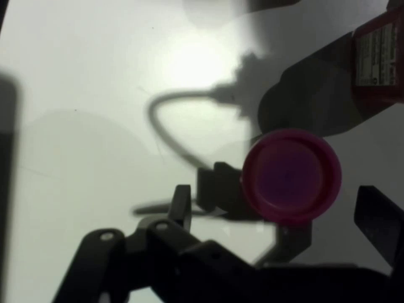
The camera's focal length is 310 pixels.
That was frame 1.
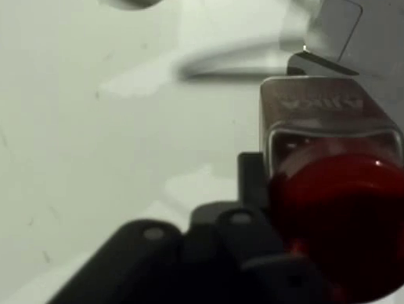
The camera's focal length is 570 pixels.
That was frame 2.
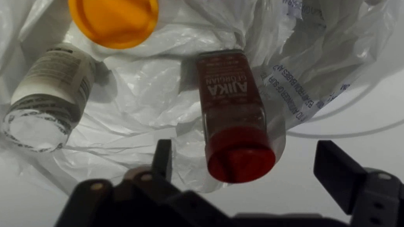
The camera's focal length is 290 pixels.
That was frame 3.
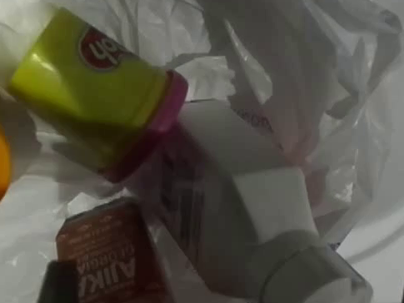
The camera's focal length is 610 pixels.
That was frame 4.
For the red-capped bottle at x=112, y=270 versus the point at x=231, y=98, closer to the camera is the red-capped bottle at x=112, y=270.
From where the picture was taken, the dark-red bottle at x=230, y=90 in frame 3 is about 20.4 cm away.
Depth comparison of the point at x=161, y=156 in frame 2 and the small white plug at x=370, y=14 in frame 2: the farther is the point at x=161, y=156 in frame 2.
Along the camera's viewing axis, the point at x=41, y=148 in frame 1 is 24.0 cm out.
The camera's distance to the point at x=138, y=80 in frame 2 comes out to 30.3 cm.
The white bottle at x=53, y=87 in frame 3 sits 18.6 cm from the camera.
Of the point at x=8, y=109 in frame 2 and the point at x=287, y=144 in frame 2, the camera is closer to the point at x=287, y=144 in frame 2.
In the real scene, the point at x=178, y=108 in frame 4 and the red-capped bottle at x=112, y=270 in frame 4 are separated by 7.1 cm, point to point.
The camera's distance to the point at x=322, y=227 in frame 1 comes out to 21.7 cm.
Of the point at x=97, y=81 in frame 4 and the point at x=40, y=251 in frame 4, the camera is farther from the point at x=40, y=251 in frame 4.
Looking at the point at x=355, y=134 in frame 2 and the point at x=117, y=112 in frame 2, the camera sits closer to the point at x=355, y=134 in frame 2.
